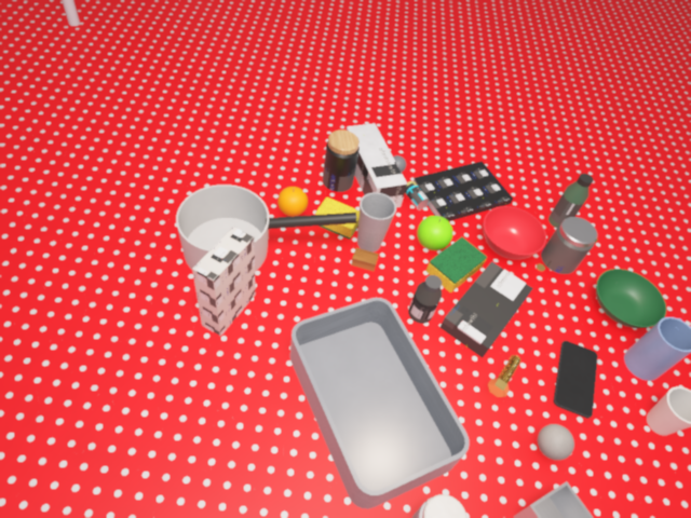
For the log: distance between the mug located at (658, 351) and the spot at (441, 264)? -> The distance of the mug located at (658, 351) from the spot at (441, 264) is about 412 millimetres.
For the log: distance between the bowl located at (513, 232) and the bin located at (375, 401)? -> The distance of the bowl located at (513, 232) from the bin located at (375, 401) is about 525 millimetres.
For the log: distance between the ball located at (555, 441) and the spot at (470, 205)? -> The distance of the ball located at (555, 441) from the spot at (470, 205) is about 550 millimetres.
